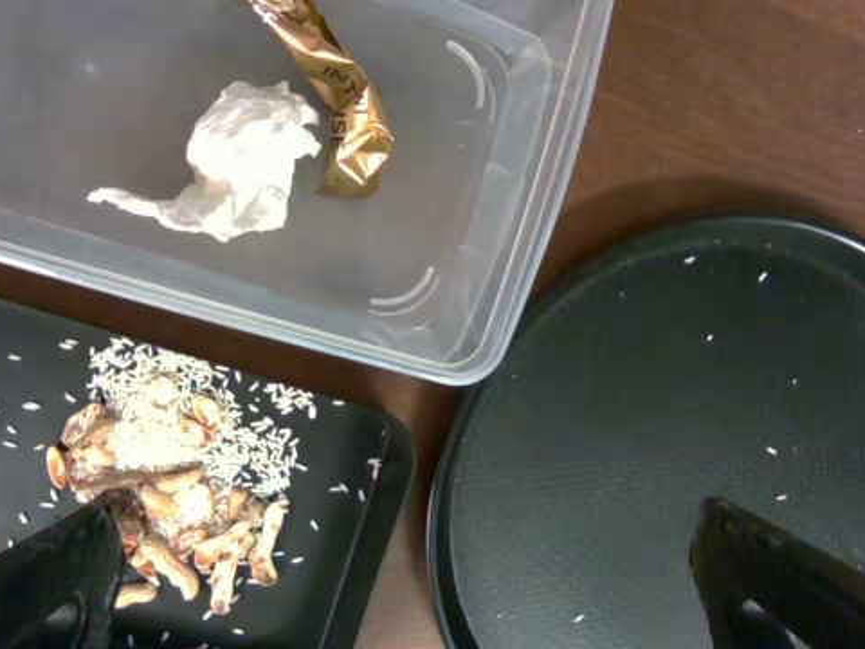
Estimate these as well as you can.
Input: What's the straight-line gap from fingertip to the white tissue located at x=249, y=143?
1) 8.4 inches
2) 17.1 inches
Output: 1
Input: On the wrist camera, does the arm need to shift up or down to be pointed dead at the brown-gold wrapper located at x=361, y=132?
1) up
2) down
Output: 1
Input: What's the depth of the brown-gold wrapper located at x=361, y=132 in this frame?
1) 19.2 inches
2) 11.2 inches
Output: 2
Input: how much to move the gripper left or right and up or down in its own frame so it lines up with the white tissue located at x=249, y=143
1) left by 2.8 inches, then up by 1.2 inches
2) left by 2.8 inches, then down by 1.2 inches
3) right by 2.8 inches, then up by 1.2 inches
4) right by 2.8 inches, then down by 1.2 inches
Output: 1
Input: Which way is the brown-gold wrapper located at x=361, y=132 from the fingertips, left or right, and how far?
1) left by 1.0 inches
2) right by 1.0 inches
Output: 1
